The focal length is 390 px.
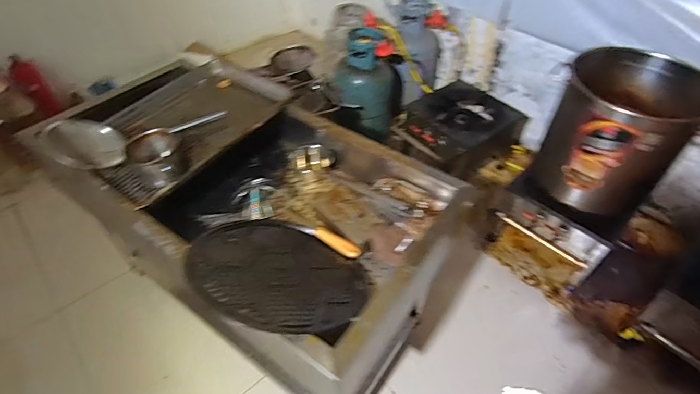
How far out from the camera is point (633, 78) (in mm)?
1496

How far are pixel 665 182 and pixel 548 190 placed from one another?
84.9cm

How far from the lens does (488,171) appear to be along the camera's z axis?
2.387m

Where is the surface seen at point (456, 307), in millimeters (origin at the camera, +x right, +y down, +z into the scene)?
(474, 487, 1708)

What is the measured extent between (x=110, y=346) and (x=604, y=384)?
199.3 cm

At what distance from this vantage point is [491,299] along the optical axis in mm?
1764

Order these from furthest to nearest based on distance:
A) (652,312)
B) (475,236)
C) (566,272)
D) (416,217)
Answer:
(475,236), (566,272), (652,312), (416,217)

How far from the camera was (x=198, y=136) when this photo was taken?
1.173m

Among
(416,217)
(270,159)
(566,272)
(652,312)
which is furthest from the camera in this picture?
(566,272)

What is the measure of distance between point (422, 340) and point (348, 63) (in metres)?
1.394

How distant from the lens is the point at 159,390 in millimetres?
1483

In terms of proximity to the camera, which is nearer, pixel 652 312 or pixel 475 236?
pixel 652 312

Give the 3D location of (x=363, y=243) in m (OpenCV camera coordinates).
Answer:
(0.036, 0.121, 1.011)

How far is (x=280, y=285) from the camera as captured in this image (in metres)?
0.866

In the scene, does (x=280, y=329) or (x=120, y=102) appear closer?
(x=280, y=329)

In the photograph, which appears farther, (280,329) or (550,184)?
(550,184)

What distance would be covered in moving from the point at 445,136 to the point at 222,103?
1.176 m

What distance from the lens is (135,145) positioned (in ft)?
3.460

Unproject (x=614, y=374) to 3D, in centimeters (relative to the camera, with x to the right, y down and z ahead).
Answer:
(108.5, 72.9, 156.6)

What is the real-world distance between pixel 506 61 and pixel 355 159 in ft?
5.287

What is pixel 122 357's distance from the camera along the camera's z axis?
154.8 centimetres

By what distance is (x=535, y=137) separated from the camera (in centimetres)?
238.9

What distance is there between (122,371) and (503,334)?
1.561 metres
